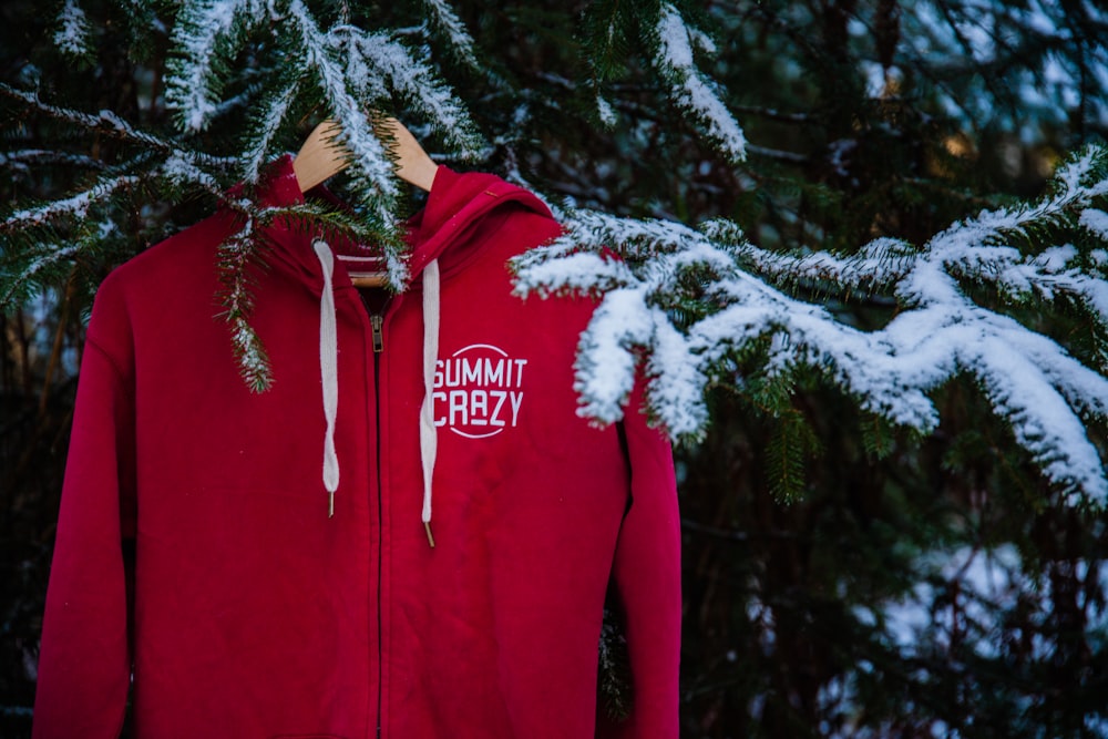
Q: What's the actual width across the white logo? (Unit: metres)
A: 0.090 m
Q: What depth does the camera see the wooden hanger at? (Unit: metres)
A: 0.854 m
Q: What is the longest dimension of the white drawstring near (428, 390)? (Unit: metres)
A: 0.274 m
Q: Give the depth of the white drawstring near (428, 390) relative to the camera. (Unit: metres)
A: 0.861 m
